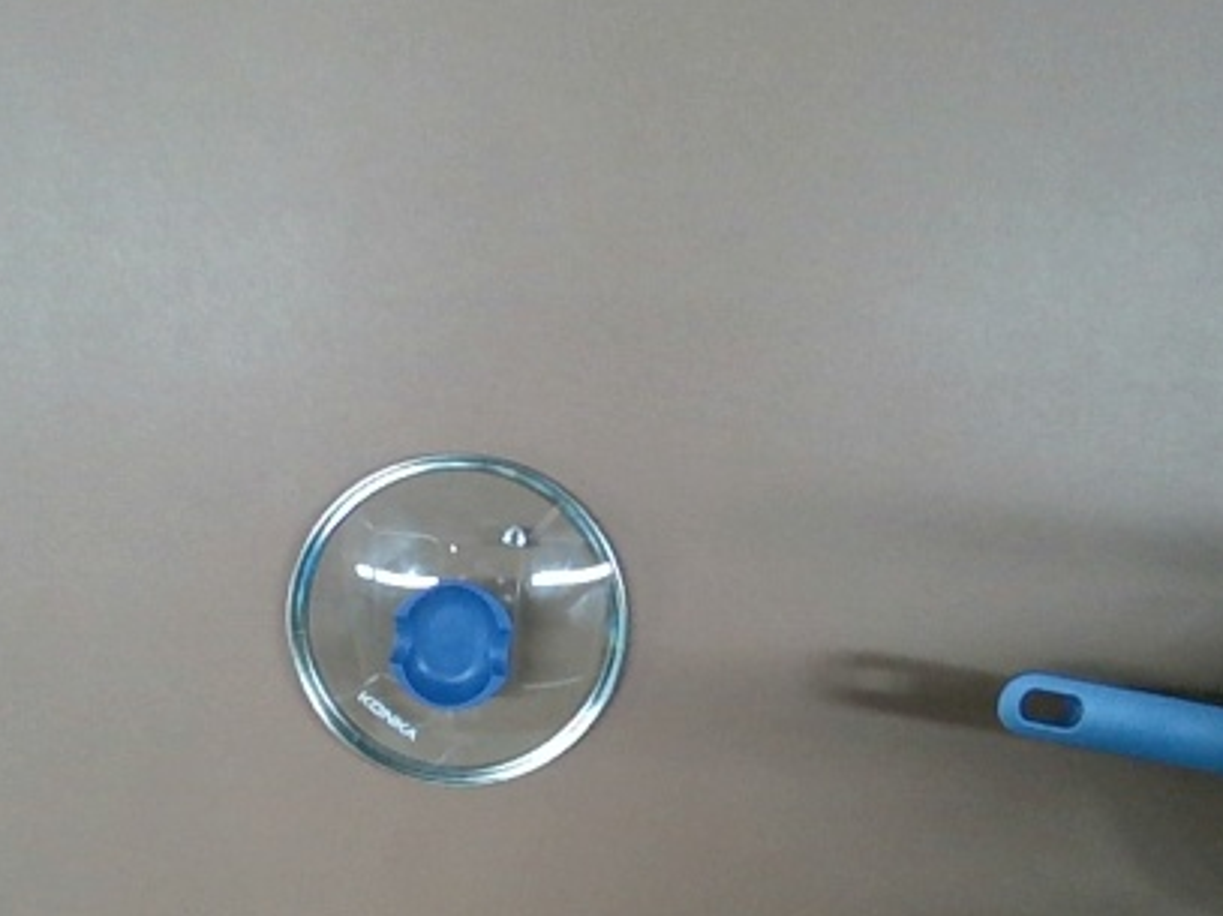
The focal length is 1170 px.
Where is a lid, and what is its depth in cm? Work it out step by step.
Pixel: (458, 626)
Edge pixels: (289, 620), (626, 620)
Size in the image = 626 - 289 = 337 px
Actual size ≈ 17.2 cm
Depth = focal length · actual size / size in the image = 1170 · 17.2 / 337 = 59.7 cm
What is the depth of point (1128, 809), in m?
0.618
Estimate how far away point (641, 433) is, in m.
0.581
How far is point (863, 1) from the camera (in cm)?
54.0
